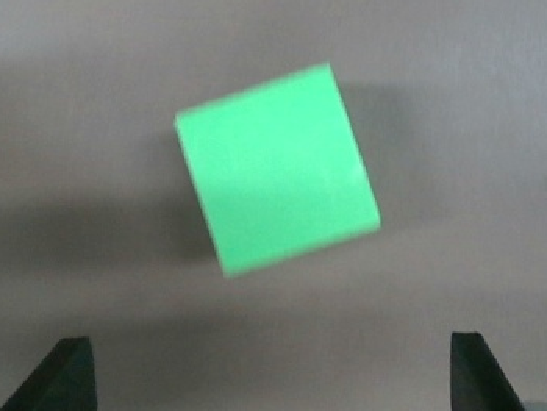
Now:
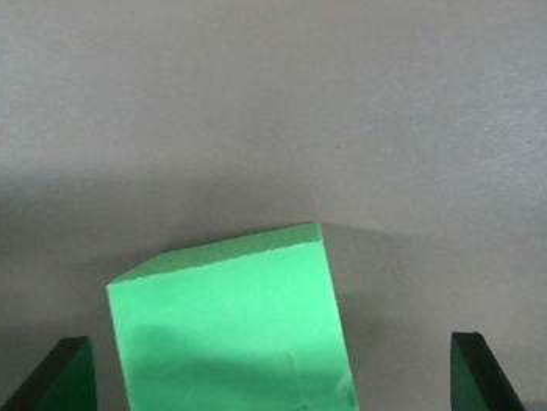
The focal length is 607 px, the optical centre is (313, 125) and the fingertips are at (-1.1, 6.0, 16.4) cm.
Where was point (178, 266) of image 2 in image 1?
[225, 100]
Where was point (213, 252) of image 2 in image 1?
[250, 89]
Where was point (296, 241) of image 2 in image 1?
[312, 74]
